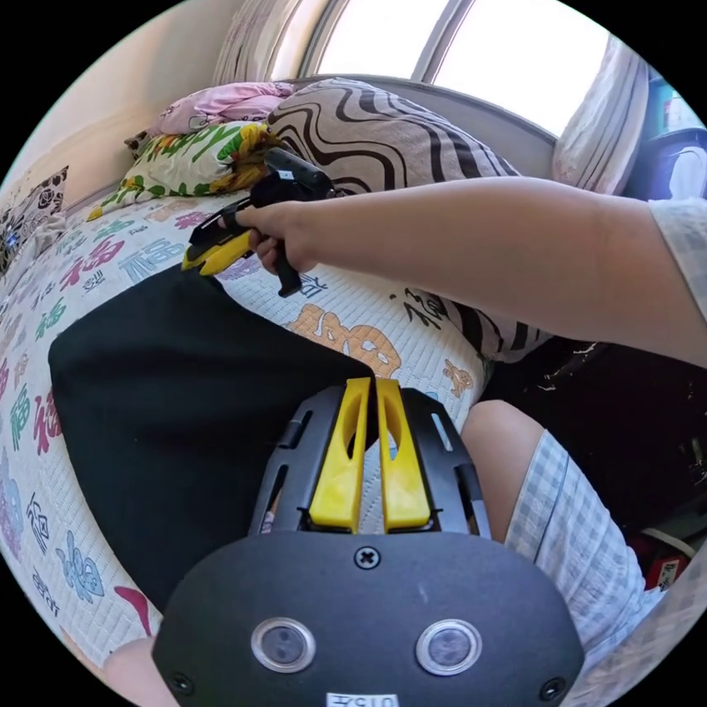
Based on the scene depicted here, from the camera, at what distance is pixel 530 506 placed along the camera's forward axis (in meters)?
0.174

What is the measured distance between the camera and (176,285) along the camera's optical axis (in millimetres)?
367

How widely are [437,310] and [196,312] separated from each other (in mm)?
494

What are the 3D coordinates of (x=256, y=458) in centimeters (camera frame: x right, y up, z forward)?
(-11.1, -11.6, 23.6)

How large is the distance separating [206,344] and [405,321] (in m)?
0.362

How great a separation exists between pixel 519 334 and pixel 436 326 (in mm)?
174

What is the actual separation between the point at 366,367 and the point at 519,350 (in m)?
0.319

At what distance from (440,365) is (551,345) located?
27.0cm

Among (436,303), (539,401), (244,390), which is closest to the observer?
(244,390)

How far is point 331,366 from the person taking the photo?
1.136 ft

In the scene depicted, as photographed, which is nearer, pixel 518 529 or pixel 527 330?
pixel 518 529

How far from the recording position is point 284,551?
44 millimetres

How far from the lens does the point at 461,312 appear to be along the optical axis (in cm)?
47.2

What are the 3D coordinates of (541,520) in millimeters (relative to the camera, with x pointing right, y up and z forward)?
(200, -177, 156)

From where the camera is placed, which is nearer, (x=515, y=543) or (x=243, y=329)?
(x=515, y=543)

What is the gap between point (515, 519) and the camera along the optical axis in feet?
0.575

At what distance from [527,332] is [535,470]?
0.271 metres

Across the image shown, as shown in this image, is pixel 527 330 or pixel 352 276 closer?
pixel 527 330

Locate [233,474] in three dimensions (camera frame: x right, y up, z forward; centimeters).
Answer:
(-13.5, -12.9, 21.9)

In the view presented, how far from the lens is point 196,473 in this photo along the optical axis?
20.8 centimetres

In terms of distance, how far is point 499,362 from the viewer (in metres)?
0.486

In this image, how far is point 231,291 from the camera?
0.423m

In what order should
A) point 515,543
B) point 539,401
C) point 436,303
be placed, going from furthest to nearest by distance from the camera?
point 436,303, point 539,401, point 515,543
